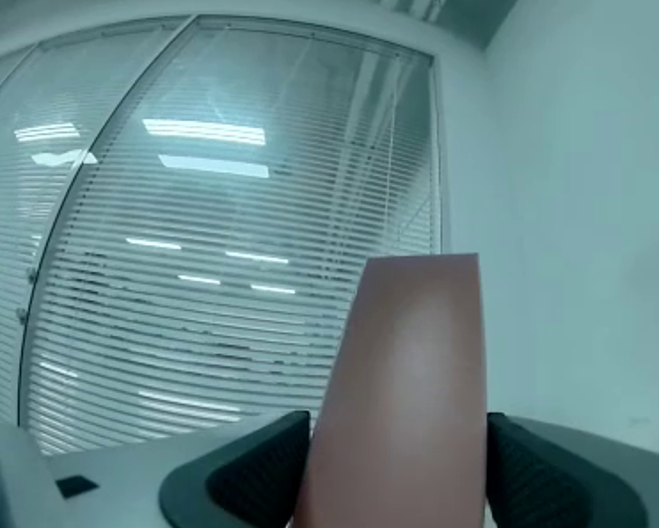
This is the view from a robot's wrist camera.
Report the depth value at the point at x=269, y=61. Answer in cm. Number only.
91.2
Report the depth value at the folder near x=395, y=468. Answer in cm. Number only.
6.4
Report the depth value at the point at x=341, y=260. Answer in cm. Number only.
68.0
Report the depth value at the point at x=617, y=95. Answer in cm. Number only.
35.9
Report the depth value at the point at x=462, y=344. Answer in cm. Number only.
8.6
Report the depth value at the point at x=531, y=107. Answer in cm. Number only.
69.4
